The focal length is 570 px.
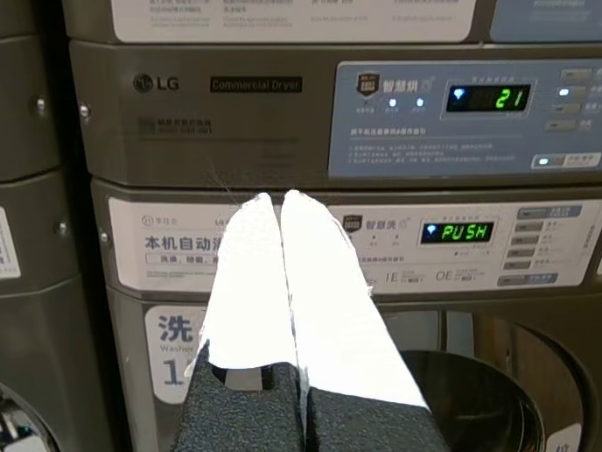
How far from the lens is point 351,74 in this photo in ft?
1.539

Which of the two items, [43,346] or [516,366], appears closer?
[43,346]

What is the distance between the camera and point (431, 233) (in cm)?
56.0

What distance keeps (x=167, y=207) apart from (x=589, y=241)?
42.0 cm

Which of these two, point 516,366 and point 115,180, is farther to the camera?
point 516,366

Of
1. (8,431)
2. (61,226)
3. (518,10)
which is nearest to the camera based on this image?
(518,10)

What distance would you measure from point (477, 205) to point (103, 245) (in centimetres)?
36.6

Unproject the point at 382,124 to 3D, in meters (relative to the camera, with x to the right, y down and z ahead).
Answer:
(0.067, -0.086, 0.494)

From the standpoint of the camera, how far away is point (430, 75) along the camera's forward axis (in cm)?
47.7

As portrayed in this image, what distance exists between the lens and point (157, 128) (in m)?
0.481

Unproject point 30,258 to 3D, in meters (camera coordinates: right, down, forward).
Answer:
(-0.278, 0.033, 0.553)

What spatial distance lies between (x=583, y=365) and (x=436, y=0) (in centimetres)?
49.3

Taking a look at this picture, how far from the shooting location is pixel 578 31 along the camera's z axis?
0.480 metres

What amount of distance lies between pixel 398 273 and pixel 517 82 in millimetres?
204

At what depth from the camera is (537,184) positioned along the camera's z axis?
55.1 centimetres

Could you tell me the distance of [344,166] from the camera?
51.2cm

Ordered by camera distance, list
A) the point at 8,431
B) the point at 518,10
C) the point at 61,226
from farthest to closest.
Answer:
1. the point at 8,431
2. the point at 61,226
3. the point at 518,10

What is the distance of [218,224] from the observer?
0.533 meters

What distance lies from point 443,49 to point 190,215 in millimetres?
260

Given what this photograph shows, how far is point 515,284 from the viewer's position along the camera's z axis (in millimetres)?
613

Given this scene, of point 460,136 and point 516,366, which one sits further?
point 516,366

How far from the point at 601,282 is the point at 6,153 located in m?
0.619

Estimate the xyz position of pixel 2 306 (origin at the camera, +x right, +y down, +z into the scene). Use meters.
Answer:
(-0.320, 0.086, 0.573)
